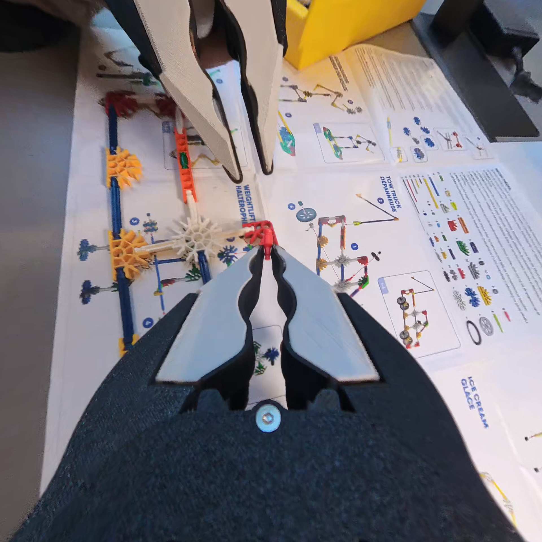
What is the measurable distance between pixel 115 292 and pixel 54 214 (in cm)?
7.6

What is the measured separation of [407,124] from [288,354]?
31.0cm

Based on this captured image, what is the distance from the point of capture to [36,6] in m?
0.201

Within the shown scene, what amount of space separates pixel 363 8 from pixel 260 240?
0.295 meters

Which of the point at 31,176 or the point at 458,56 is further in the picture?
the point at 458,56

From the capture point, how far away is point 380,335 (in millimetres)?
77

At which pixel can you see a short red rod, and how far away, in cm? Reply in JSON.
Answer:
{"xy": [266, 240], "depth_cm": 14.7}

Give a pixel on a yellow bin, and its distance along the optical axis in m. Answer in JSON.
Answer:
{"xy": [337, 26], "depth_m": 0.244}

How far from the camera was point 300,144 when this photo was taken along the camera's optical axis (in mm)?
225

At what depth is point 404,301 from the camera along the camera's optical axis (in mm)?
188

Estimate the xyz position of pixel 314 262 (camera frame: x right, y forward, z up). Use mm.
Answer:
(35, 186, 7)

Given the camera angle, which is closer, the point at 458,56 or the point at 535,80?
the point at 458,56

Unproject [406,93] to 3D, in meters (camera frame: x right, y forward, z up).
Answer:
(0.168, 0.280, 0.219)

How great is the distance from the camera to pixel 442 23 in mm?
347

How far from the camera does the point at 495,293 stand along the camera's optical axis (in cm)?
20.5

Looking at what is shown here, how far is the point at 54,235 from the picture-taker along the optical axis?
0.522ft

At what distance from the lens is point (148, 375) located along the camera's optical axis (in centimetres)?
6.4

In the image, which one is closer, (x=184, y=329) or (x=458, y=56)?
(x=184, y=329)

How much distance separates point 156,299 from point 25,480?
107mm
